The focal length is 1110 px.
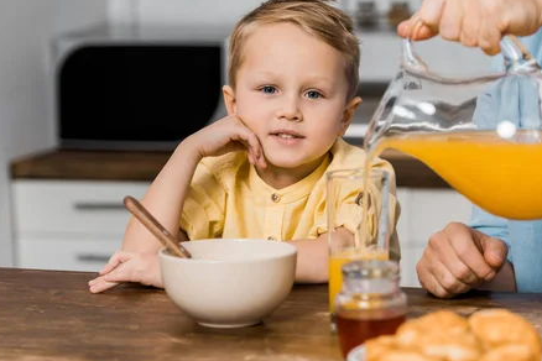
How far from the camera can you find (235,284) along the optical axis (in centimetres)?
118

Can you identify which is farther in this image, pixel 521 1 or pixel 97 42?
pixel 97 42

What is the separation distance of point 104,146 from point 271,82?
1.56 meters

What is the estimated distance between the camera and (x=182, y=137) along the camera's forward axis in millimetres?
3017

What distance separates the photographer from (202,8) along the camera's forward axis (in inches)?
138

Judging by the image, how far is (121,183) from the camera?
9.46 ft

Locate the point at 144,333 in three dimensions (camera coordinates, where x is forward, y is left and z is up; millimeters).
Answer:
(1229, 139, -167)

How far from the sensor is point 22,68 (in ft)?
9.95

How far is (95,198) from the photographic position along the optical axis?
9.58ft

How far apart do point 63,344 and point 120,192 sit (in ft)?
5.62

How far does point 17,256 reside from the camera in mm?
2992

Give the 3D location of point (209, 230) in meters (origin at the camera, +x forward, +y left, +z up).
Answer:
(1.68, 0.09, -0.08)

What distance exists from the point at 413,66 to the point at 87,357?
457 mm

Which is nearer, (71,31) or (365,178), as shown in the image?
(365,178)

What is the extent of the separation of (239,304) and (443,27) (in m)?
0.36

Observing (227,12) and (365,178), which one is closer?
(365,178)

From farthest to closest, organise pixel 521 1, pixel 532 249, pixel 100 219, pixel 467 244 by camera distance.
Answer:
1. pixel 100 219
2. pixel 532 249
3. pixel 467 244
4. pixel 521 1

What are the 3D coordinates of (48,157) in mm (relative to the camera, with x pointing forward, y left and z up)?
(3017, 598, 62)

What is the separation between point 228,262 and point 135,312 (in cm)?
20

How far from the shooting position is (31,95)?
3093 millimetres

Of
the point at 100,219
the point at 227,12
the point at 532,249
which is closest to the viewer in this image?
the point at 532,249

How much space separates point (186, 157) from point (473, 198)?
20.6 inches

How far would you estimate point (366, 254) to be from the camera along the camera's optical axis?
4.00 ft
